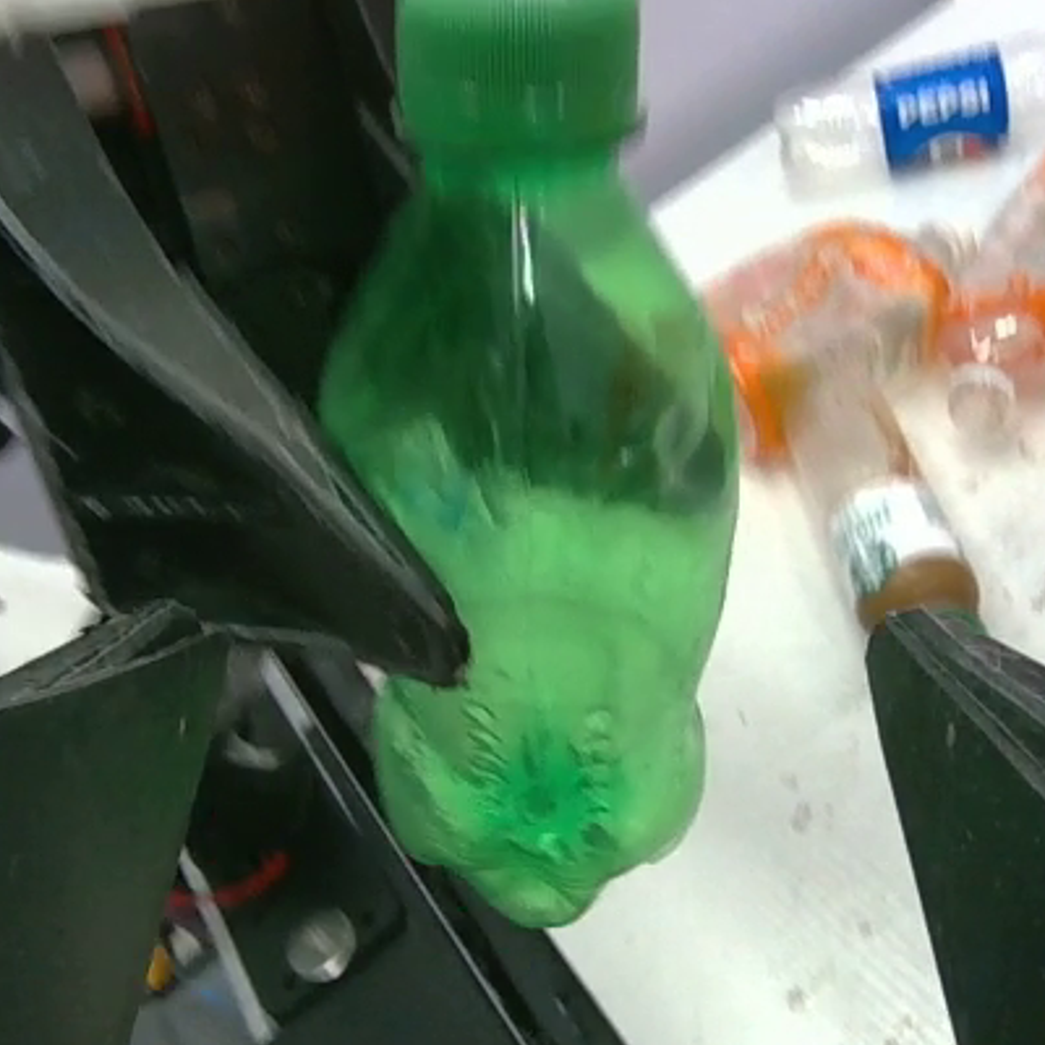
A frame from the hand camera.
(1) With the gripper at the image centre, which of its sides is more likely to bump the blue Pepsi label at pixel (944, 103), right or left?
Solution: right
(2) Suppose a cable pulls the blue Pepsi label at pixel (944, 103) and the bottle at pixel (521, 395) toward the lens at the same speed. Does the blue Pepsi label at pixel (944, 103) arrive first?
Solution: no
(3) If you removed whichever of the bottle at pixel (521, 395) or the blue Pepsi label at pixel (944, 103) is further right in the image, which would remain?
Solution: the bottle
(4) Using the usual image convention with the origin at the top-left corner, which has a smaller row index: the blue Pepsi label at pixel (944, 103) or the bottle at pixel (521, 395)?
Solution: the blue Pepsi label
